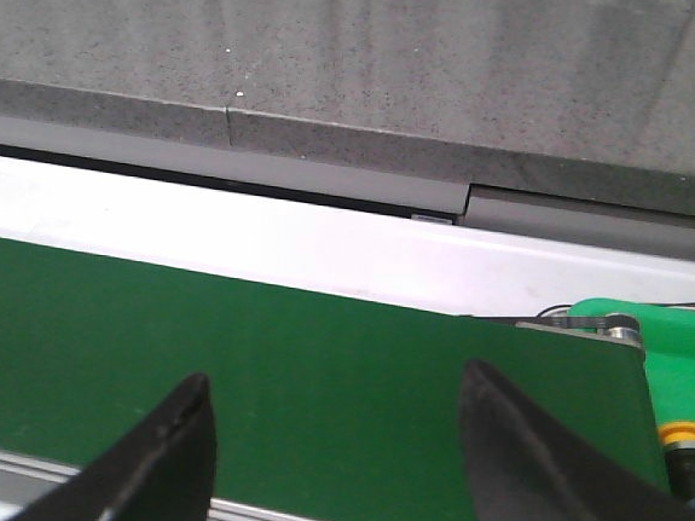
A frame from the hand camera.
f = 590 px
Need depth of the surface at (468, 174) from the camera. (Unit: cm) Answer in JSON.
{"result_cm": 51.4}
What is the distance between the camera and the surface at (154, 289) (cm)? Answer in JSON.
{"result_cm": 39.6}
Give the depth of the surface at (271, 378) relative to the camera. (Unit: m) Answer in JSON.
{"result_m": 0.352}
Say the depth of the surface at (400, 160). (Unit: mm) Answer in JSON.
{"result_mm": 517}
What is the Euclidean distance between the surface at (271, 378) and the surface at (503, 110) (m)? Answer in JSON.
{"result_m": 0.333}
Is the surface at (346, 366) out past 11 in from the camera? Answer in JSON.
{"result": true}
